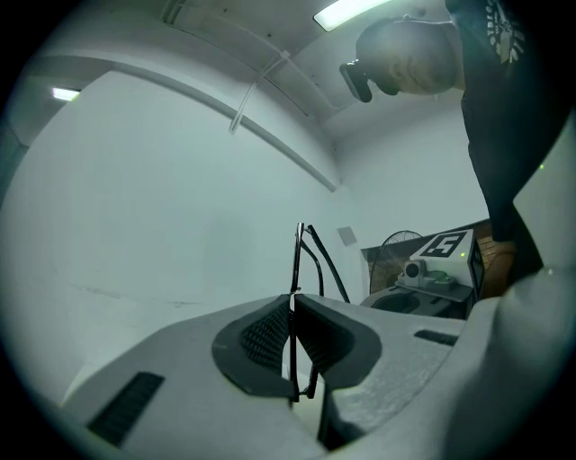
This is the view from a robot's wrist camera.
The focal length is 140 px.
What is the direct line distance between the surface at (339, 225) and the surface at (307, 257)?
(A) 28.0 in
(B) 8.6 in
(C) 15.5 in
A
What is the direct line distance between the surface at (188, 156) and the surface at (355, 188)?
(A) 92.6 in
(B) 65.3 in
B
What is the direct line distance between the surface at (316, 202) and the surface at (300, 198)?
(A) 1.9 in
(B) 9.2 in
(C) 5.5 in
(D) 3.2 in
B
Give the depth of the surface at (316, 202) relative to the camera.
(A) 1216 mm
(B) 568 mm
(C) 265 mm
A
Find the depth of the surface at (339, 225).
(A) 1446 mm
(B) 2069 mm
A
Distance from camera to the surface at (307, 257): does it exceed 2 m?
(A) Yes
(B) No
B
